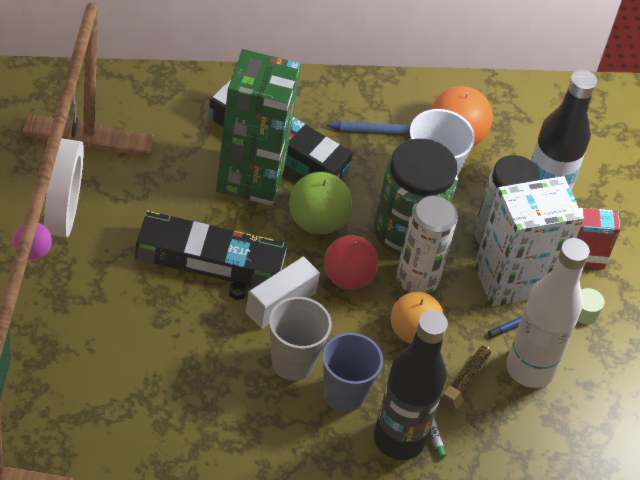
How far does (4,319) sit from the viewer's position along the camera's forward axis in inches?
71.58

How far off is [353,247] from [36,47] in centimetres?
69.8

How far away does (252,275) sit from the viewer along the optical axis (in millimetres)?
2157

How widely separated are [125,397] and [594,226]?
1.950ft

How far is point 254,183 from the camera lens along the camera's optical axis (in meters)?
2.23

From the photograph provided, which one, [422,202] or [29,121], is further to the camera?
[29,121]

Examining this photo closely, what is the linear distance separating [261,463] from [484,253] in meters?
0.39

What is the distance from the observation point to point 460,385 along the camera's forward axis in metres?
2.10

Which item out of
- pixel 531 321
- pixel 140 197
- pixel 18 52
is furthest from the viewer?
pixel 18 52

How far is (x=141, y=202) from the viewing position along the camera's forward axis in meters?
2.23

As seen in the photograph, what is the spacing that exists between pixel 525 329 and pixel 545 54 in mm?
738

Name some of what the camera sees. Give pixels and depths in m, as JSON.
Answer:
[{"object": "can", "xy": [426, 244], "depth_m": 2.112}, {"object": "nut", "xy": [236, 294], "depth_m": 2.153}]

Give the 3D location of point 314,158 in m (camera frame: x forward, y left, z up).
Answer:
(2.257, 0.007, 0.101)

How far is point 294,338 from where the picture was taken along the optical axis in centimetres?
211.8

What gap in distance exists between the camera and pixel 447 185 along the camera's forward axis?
2133mm

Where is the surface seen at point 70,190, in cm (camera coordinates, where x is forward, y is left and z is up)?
(198.5, 27.1, 5.4)

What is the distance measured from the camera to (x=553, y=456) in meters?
2.08

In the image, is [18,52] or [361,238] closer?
[361,238]
